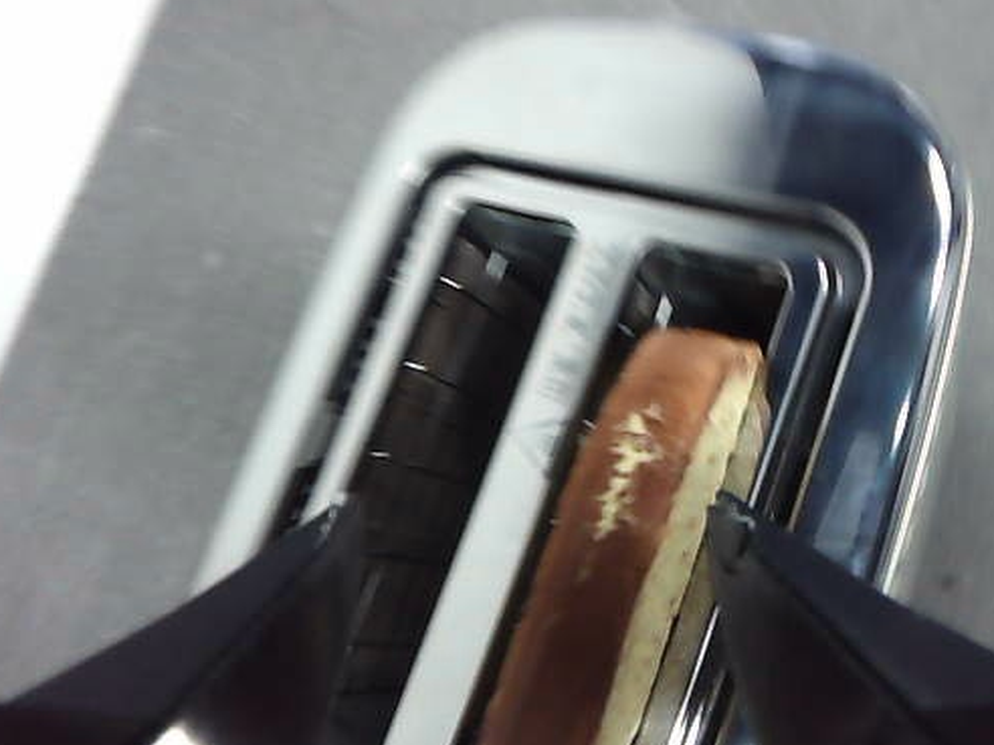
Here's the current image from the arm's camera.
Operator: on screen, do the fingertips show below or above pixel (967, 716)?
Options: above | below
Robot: above
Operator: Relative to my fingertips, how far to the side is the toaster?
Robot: 1.2 centimetres right
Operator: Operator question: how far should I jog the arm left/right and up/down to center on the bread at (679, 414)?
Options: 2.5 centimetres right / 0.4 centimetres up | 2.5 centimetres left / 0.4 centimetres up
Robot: 2.5 centimetres right / 0.4 centimetres up
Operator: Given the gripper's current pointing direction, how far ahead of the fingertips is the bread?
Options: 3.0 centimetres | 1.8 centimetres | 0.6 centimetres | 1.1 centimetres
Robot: 3.0 centimetres
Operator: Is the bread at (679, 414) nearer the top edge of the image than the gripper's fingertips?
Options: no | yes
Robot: yes
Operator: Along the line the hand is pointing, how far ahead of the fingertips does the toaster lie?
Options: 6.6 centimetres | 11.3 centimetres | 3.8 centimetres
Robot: 11.3 centimetres
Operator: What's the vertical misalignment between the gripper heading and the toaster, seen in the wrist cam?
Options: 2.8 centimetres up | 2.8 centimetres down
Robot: 2.8 centimetres up
